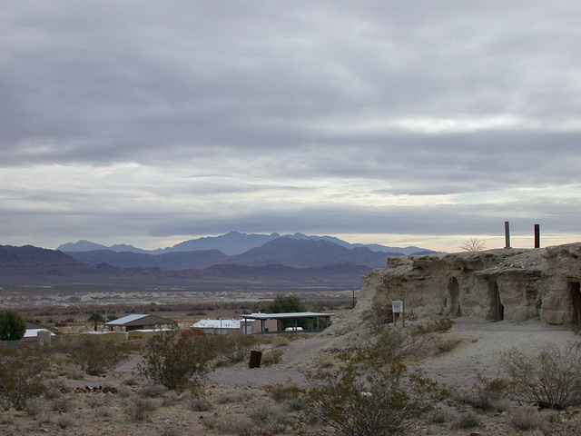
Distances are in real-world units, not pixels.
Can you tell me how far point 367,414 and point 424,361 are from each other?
13444mm

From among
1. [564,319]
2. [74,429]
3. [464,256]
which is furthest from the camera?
[464,256]

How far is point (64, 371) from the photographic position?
2486 centimetres

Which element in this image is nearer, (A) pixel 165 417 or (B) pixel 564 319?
(A) pixel 165 417

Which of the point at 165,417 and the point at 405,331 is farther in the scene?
the point at 405,331

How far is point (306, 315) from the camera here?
52.1 m

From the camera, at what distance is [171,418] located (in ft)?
44.1

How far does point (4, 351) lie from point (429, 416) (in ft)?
73.6

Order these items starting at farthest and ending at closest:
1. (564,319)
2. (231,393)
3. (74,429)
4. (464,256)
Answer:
(464,256) → (564,319) → (231,393) → (74,429)

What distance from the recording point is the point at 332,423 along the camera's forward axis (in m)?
10.8

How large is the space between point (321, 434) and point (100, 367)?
17488 millimetres

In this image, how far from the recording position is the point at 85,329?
62000 mm

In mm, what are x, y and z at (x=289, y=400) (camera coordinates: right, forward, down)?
(-34, 14656, 4578)

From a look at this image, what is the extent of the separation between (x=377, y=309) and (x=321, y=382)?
1824 cm

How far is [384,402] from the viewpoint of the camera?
9906 mm

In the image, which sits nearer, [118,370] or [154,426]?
[154,426]

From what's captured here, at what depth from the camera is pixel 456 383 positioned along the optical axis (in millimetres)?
16906

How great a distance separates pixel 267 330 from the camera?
5838cm

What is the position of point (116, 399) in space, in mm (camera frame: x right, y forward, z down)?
(-4955, 16609, 5162)

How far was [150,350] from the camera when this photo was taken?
749 inches

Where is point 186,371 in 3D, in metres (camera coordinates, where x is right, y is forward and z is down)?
(-3.27, 18.34, 4.84)

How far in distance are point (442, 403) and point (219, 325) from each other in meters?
41.4

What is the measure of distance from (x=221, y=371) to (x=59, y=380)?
8.36 m
